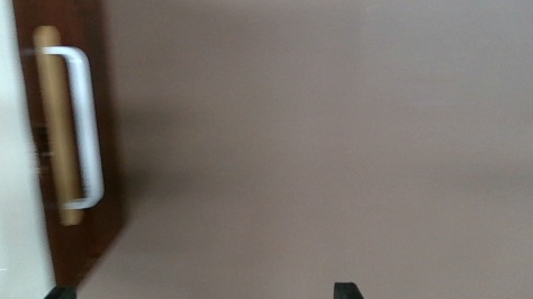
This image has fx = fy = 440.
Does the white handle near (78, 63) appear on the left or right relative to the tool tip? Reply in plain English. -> To grasp the white handle near (78, 63), the jaws have to slide left.
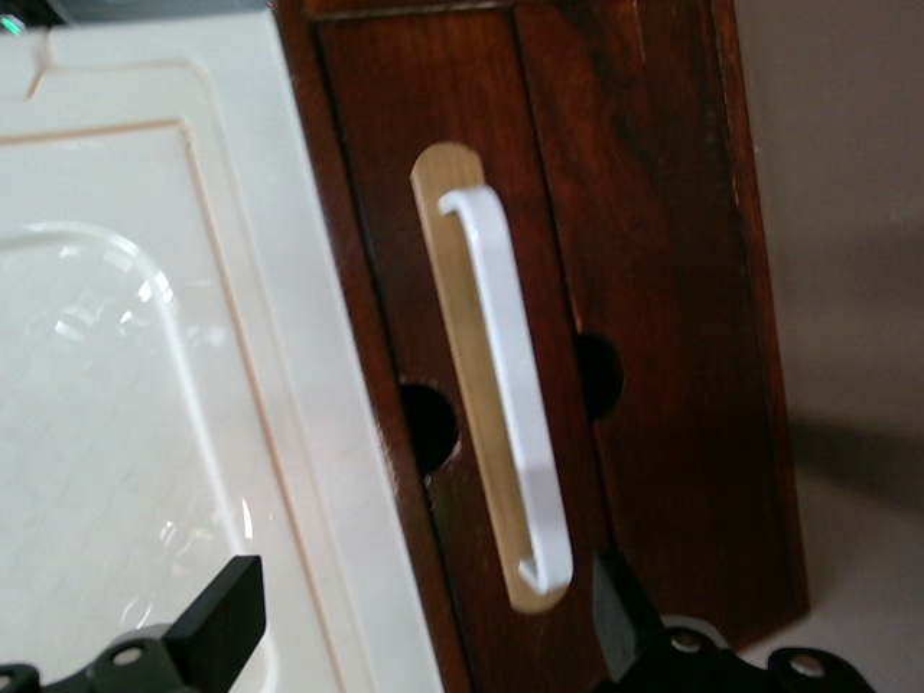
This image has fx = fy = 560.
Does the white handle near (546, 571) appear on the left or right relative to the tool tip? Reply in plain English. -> To grasp the white handle near (546, 571), the jaws have to slide right.
